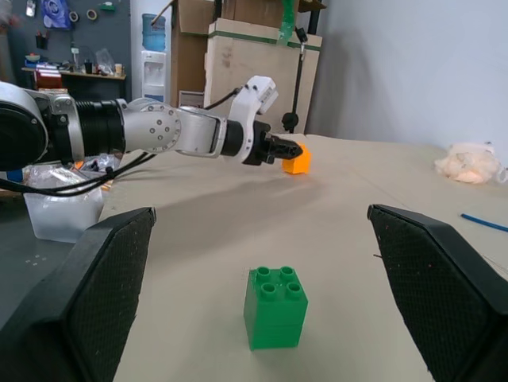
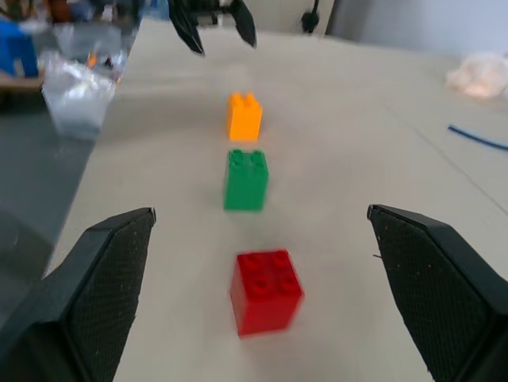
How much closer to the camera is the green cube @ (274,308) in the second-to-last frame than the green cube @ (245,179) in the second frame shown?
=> 5.2 cm
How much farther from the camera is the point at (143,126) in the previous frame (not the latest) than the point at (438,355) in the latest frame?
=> 25.6 cm
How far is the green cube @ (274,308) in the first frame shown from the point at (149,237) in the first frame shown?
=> 10.9 cm
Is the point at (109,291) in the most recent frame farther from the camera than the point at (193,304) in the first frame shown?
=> No
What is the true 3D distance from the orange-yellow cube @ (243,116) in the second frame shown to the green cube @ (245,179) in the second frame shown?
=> 10.8 cm
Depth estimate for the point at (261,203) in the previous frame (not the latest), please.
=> 38.9 cm
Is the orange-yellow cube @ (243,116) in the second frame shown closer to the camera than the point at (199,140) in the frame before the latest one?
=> Yes
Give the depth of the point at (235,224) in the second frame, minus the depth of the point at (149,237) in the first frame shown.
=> 14.5 cm
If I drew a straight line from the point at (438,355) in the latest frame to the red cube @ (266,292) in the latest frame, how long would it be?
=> 9.6 cm
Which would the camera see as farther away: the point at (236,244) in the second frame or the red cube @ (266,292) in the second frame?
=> The point at (236,244) in the second frame
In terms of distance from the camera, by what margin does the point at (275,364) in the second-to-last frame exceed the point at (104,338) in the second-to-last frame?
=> 12.1 cm
